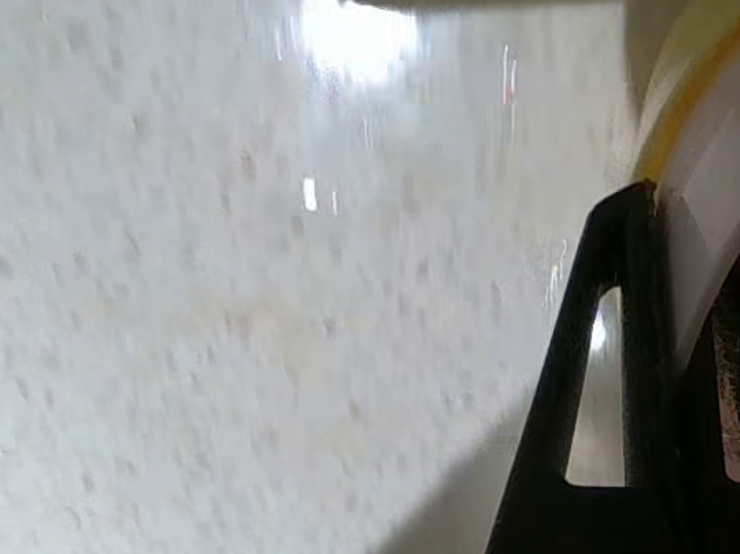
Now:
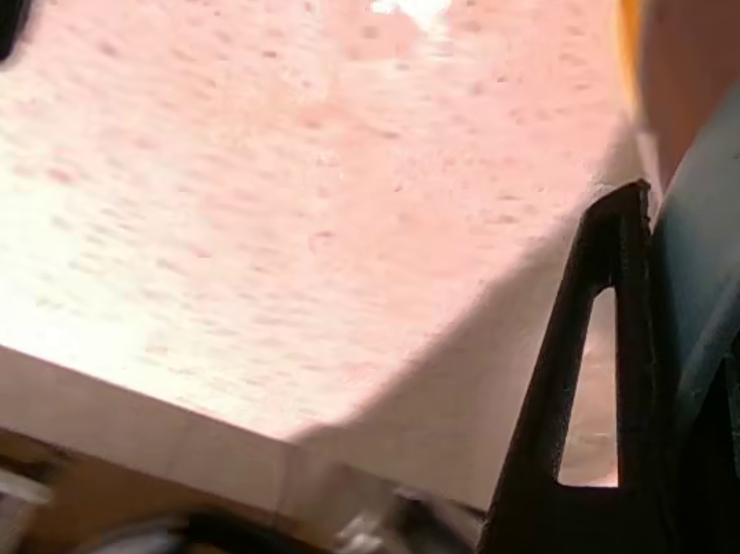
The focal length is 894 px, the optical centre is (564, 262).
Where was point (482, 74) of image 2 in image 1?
[426, 253]
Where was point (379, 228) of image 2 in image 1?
[326, 421]
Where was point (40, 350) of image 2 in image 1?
out of view
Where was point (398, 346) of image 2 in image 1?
[359, 539]
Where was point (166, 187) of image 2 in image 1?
[81, 400]
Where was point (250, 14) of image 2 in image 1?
[160, 214]
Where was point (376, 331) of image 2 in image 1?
[333, 526]
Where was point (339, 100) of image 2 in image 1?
[269, 295]
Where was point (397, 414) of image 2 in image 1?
out of view
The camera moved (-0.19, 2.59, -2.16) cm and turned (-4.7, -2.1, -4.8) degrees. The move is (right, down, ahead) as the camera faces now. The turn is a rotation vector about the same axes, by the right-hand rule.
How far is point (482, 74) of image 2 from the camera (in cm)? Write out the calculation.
Same point in image 1: (426, 253)
Lens distortion: small
Without the rotation = (426, 253) rotated by (4.7, 2.1, 4.8) degrees = (463, 170)
Shift in y = 170 - 74 = 96 px
Pixels from centre = 170 - 262 = -92 px
Depth = (focal length · move down - pixels from centre · move ahead) / shift = (894 · 2.59 - (-92) · (-2.16)) / 96 = (2315.46 - 198.72) / 96 = 2116.74 / 96 = 22.0 cm
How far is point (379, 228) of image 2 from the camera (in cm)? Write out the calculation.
Same point in image 1: (326, 421)
Lens distortion: small
Without the rotation = (326, 421) rotated by (4.7, 2.1, 4.8) degrees = (354, 327)
Shift in y = 327 - 228 = 99 px
Pixels from centre = 327 - 262 = 65 px
Depth = (focal length · move down - pixels from centre · move ahead) / shift = (894 · 2.59 - 65 · (-2.16)) / 99 = (2315.46 - (-140.4)) / 99 = 2455.86 / 99 = 24.8 cm
